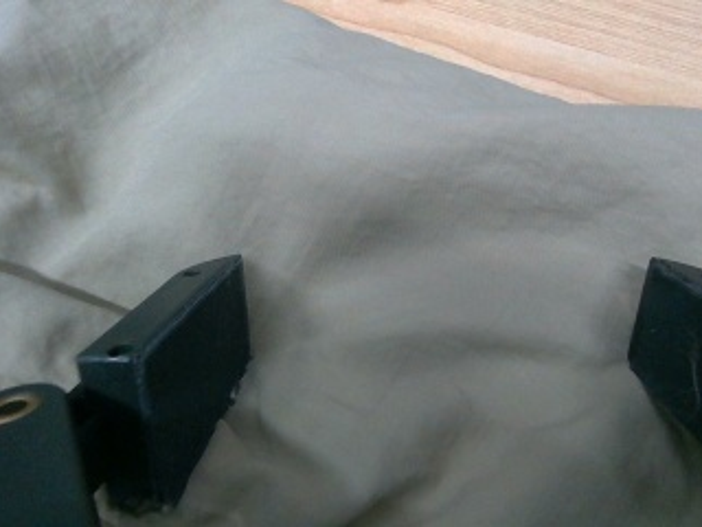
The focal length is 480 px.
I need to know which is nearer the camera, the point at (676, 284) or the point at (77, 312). The point at (676, 284)
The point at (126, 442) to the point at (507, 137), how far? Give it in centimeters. 8.1 cm
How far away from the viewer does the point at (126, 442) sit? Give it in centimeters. 6.7 cm
